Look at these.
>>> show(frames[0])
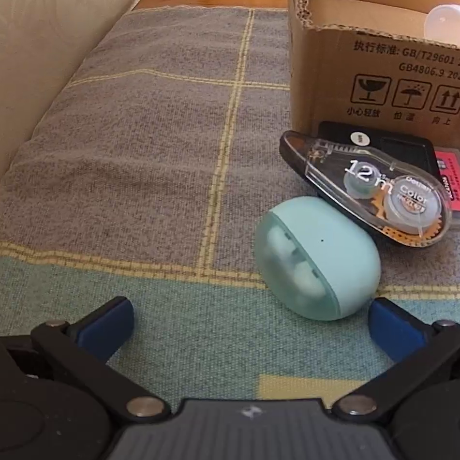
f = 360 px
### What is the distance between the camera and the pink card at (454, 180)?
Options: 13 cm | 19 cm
19 cm

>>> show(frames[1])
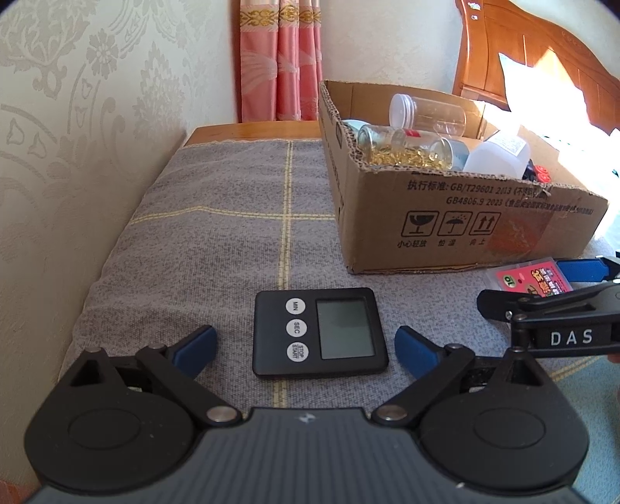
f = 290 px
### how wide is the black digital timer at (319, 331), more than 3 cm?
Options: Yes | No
Yes

